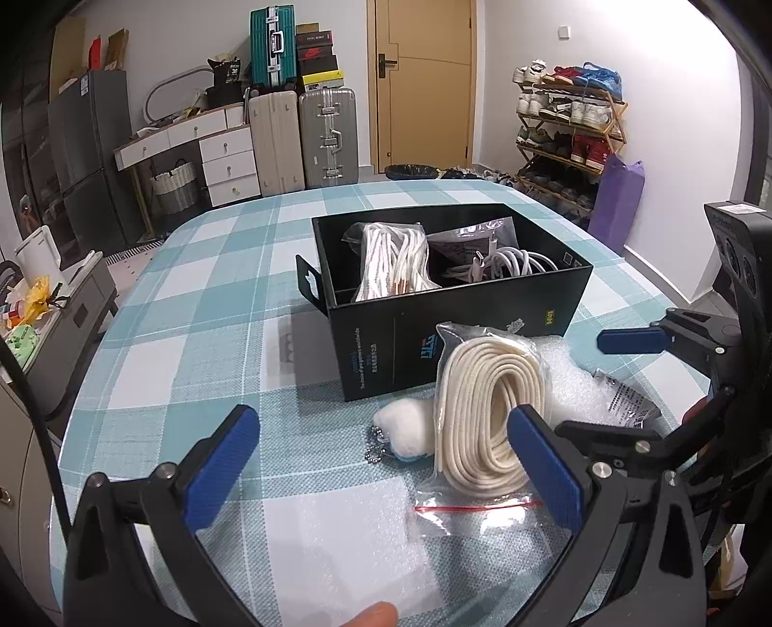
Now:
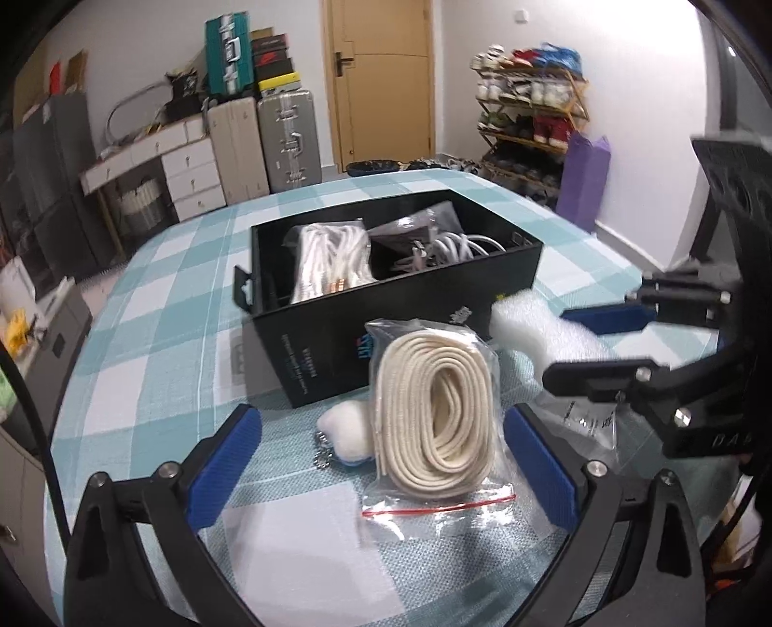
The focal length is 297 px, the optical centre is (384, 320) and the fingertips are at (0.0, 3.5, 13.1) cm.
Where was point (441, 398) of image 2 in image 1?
[499, 401]
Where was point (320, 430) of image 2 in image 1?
[376, 425]
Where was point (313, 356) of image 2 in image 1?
[378, 352]
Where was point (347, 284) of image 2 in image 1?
[411, 286]
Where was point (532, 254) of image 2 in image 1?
[582, 275]
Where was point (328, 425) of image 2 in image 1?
[386, 421]
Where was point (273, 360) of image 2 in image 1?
[338, 352]
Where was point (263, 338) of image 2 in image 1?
[333, 330]
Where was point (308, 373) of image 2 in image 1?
[369, 368]
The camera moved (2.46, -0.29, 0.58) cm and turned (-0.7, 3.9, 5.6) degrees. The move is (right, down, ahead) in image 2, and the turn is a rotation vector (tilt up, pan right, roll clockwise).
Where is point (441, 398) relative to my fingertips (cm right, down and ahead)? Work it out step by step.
Match in image 1: (499, 401)
Lens distortion: too large to triangulate
Depth ≈ 13.2 cm
Right of the camera = (x - centre x) × depth / focal length = (441 - 384) × 13.2 / 297 = 2.5 cm
Down from the camera = (y - centre y) × depth / focal length = (398 - 320) × 13.2 / 297 = 3.5 cm
Offset = (right, down, depth) - fingertips = (2.5, 3.5, 13.2) - (0.0, 3.5, 13.1) = (2.5, 0.0, 0.1) cm
Is that point where the fingertips would close? maybe
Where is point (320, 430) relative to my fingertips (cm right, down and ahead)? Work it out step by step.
Match in image 1: (376, 425)
Lens distortion: too large to triangulate
Depth ≈ 14.7 cm
Right of the camera ≈ -3.4 cm
Down from the camera ≈ 5.8 cm
Offset = (right, down, depth) - fingertips = (-3.4, 5.8, 14.7) - (0.0, 3.5, 13.1) = (-3.4, 2.3, 1.6) cm
Is that point where the fingertips would close? no
